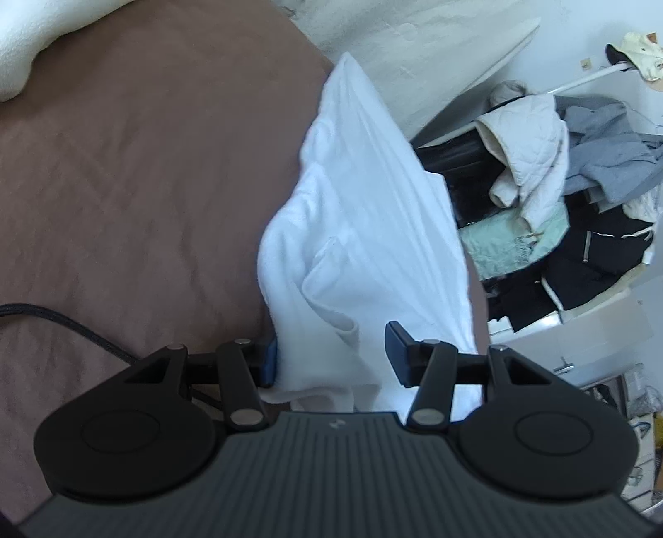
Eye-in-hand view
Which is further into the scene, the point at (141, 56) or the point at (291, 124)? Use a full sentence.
In terms of distance to the camera, between the point at (141, 56) and the point at (291, 124) the larger belongs to the point at (291, 124).
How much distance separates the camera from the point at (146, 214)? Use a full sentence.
Measured from the camera, the point at (146, 214) is 0.139 m away.
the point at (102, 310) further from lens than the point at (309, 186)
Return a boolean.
False
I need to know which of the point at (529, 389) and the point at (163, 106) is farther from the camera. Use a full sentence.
Looking at the point at (529, 389) and the point at (163, 106), the one further back is the point at (163, 106).
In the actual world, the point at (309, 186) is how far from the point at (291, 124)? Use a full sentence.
The point at (309, 186) and the point at (291, 124) are 0.091 m apart.
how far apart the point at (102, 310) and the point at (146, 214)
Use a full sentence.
A string stretched from the point at (102, 310) to the point at (146, 214) would measure 0.057 m.
